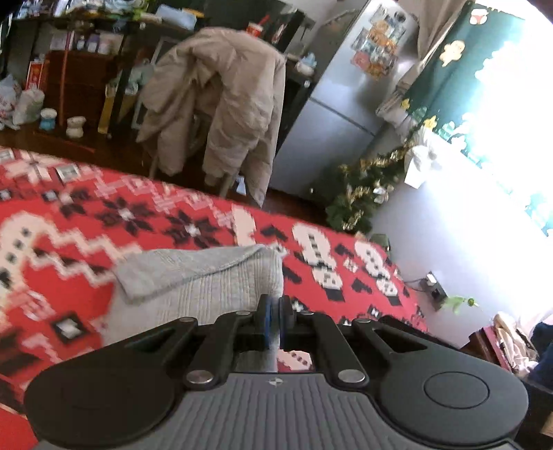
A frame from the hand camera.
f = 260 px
Camera distance of the red tabletop at (345, 263)?
(A) 76 cm (B) 39 cm (C) 20 cm
B
What's the depth to the spot at pixel (318, 104)?
(A) 71 cm (B) 126 cm (C) 41 cm
B
Please determine how far apart the spot at pixel (395, 251) and the red tabletop at (345, 263) are.
(A) 49 cm (B) 99 cm
B
Report the depth value at the spot at pixel (155, 109).
(A) 77 cm (B) 110 cm (C) 55 cm
A
What's the as-the-crow-flies distance from the spot at pixel (318, 104) to the spot at pixel (55, 251)?
(A) 294 cm (B) 139 cm (C) 66 cm
B
How far does the camera sit from the spot at pixel (289, 25)?
(A) 92 cm (B) 131 cm (C) 187 cm
B
